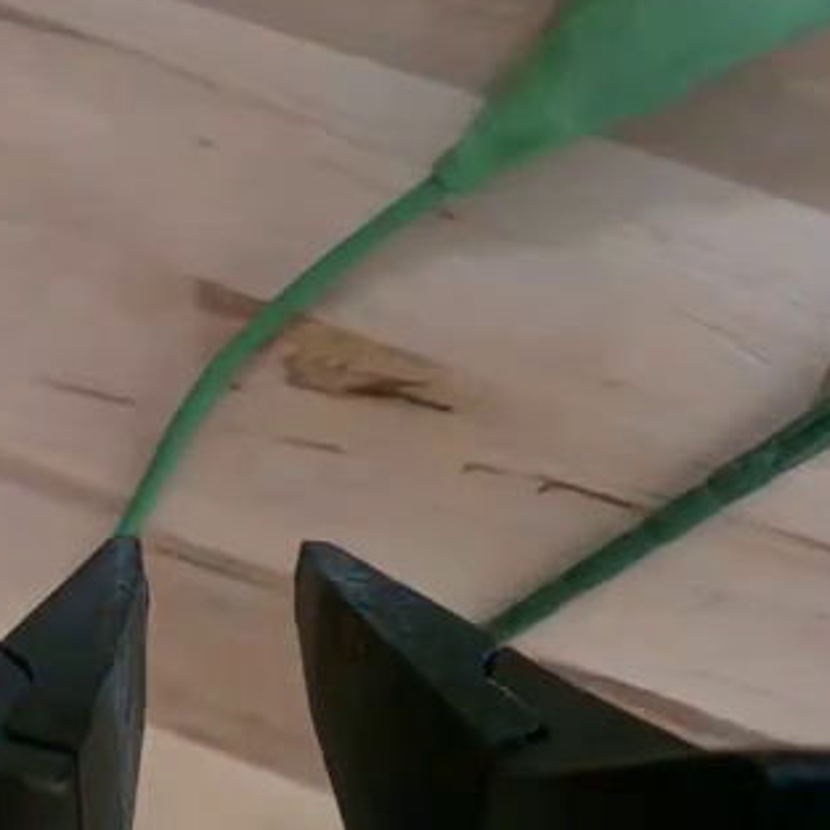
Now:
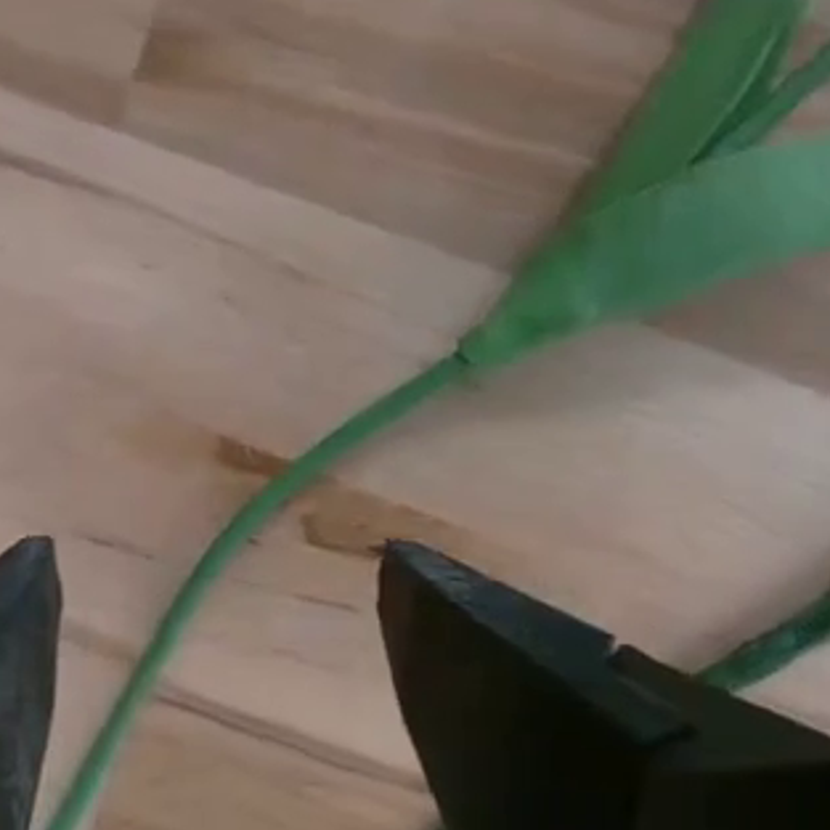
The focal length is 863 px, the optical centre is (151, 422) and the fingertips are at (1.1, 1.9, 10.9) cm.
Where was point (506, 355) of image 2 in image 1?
[481, 178]
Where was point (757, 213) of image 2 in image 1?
[737, 2]
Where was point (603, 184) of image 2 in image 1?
out of view
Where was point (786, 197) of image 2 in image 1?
out of view
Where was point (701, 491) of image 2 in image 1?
[684, 314]
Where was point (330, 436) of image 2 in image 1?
[306, 272]
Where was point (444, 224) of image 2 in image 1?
[422, 48]
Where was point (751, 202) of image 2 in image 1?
out of view
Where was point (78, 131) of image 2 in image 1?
out of view
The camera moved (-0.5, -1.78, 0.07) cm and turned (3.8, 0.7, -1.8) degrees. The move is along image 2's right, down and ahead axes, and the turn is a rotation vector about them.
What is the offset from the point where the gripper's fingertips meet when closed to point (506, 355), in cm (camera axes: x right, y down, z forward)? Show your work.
Same point in image 1: (481, 178)
Lens distortion: small
Corrected for the turn = (481, 178) rotated by (-3.8, -0.7, 1.8) degrees = (470, 250)
Disparity in y = 250 - 355 = -105 px
Pixels from centre = 250 - 422 = -172 px
Depth = (focal length * move down - pixels from centre * move ahead) / disparity = (863 * (-1.78) - (-172) * 0.07) / (-105) = (-1536.14 - (-12.04)) / (-105) = -1524.1 / (-105) = 14.5 cm
Right of the camera = (x - centre x) * depth / focal length = (506 - 151) * 14.5 / 863 = 6.0 cm
Down from the camera = (y - centre y) * depth / focal length = (355 - 422) * 14.5 / 863 = -1.1 cm
From the fingertips = (right, down, depth) - fingertips = (6.0, -1.1, 14.5) - (1.1, 1.9, 10.9) = (4.9, -3.0, 3.6) cm
Between the fingers? no
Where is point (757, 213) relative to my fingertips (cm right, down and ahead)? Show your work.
Same point in image 1: (737, 2)
Lens distortion: small
Corrected for the turn = (737, 2) rotated by (-3.8, -0.7, 1.8) degrees = (717, 91)
Disparity in y = 91 - 213 = -122 px
Pixels from centre = 91 - 422 = -331 px
Depth = (focal length * move down - pixels from centre * move ahead) / disparity = (863 * (-1.78) - (-331) * 0.07) / (-122) = (-1536.14 - (-23.17)) / (-122) = -1512.97 / (-122) = 12.4 cm
Right of the camera = (x - centre x) * depth / focal length = (757 - 151) * 12.4 / 863 = 8.7 cm
Down from the camera = (y - centre y) * depth / focal length = (213 - 422) * 12.4 / 863 = -3.0 cm
From the fingertips = (right, down, depth) - fingertips = (8.7, -3.0, 12.4) - (1.1, 1.9, 10.9) = (7.6, -4.9, 1.5) cm
Between the fingers? no
